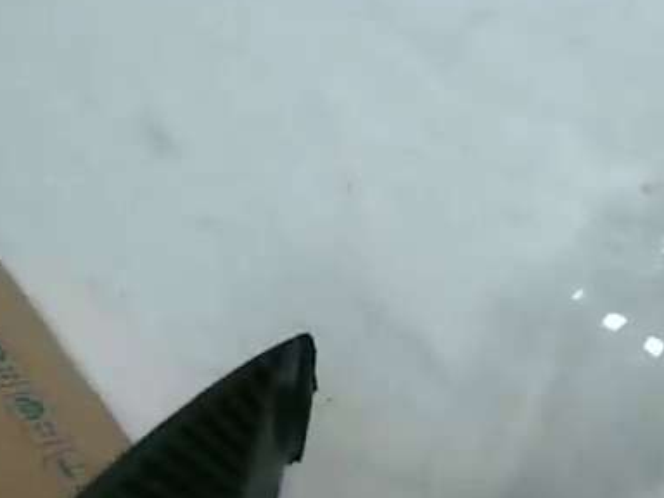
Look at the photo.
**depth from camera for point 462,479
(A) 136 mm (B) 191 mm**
B

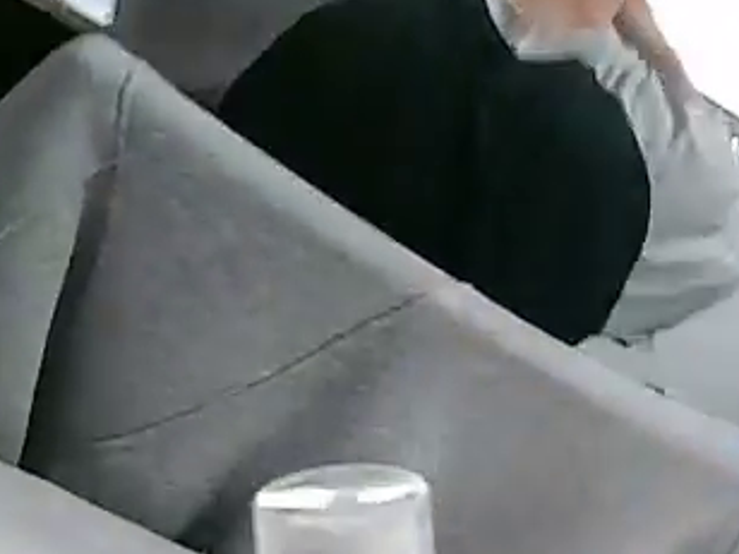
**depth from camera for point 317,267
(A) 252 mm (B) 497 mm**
B

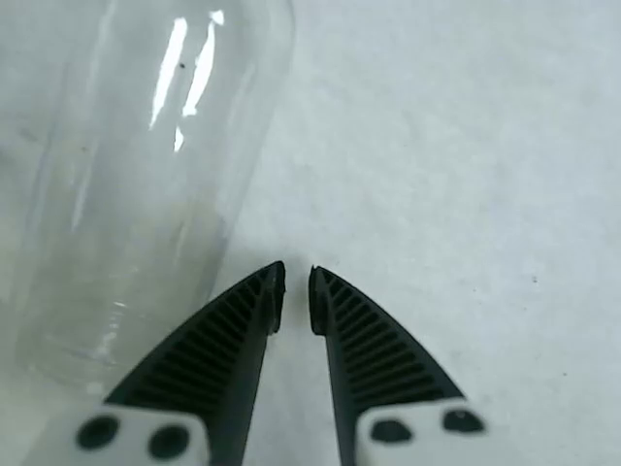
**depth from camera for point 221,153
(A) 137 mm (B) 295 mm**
A

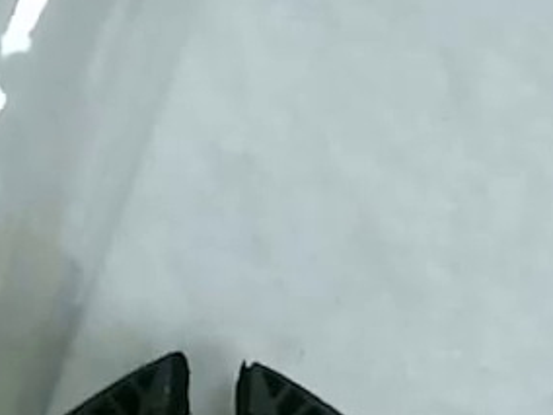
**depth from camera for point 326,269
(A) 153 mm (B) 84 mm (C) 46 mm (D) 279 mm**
A

